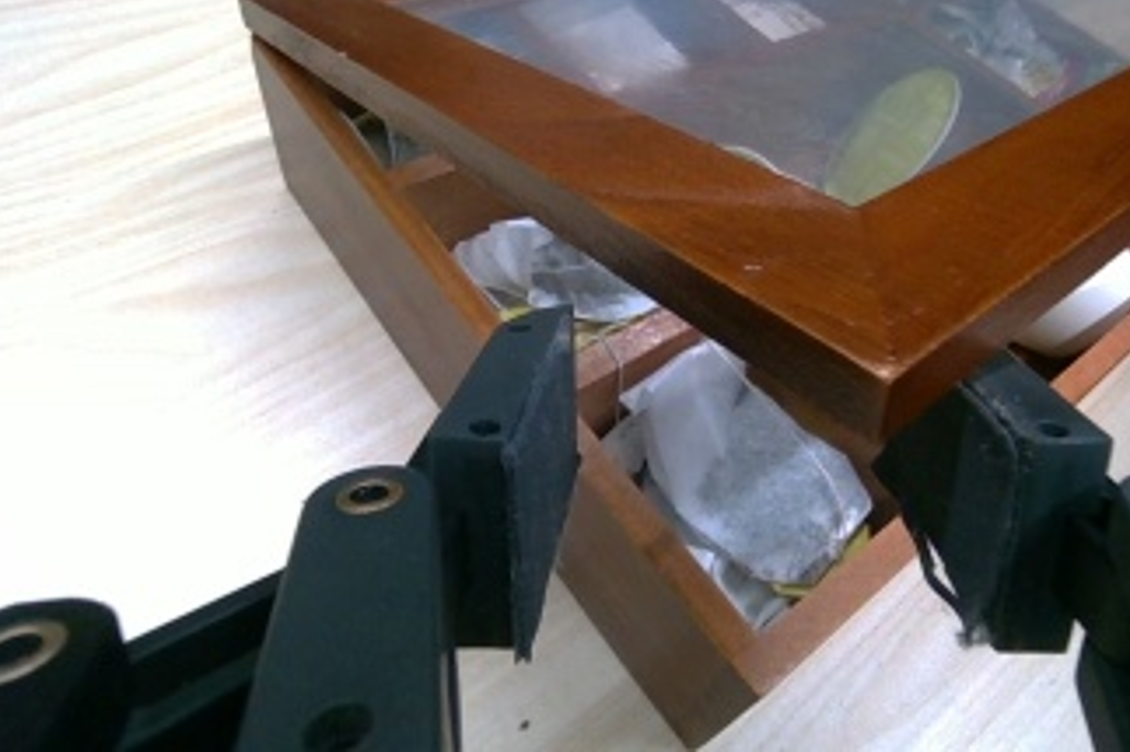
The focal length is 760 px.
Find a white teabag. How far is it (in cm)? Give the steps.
Location: (760, 487)
Endpoints: (691, 523), (785, 415)
Size in pixels = √((785 − 691)² + (523 − 415)²) = 143 px
True size ≈ 3.1 cm
Depth = focal length × true size ÷ size in pixels = 760 × 3.1 ÷ 143 = 16.5 cm
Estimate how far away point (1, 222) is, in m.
0.20
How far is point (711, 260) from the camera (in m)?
0.08
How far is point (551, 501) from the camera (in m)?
0.09
